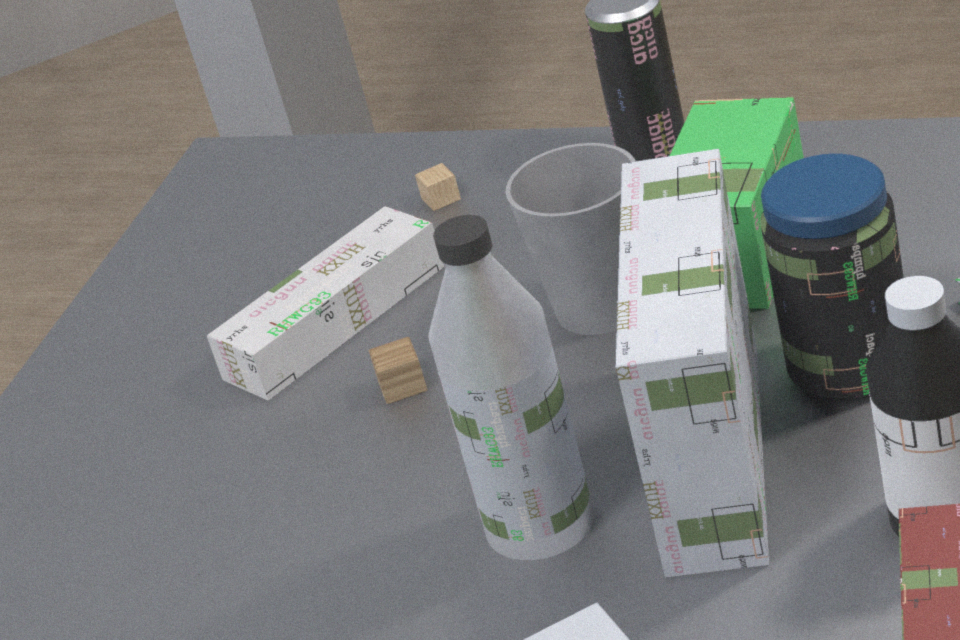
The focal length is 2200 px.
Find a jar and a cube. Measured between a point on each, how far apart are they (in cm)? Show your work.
Jar: at (830, 268), depth ≈ 126.9 cm
Cube: at (438, 186), depth ≈ 161.0 cm
Offset across the image ≈ 24.3 cm
Depth offset = 161.0 - 126.9 = 34.1 cm
Distance = √(offset across the image² + depth offset²) = √(24.3² + 34.1²) = 41.9 cm
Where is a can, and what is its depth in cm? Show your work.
Position in the image: (636, 75)
Edges: (601, 84), (673, 69)
Size in pixels = √((673 - 601)² + (84 - 69)²) = 74 px
True size ≈ 5.1 cm
Distance from the camera = focal length × true size / size in pixels = 2200 × 5.1 / 74 = 151.6 cm
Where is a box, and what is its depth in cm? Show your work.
Position in the image: (325, 302)
Edges: (222, 379), (432, 226)
Size in pixels = √((432 - 222)² + (379 - 226)²) = 260 px
True size ≈ 18.1 cm
Distance from the camera = focal length × true size / size in pixels = 2200 × 18.1 / 260 = 153.2 cm
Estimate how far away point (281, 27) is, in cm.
260.1
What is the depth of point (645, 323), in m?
1.178
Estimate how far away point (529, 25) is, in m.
3.768
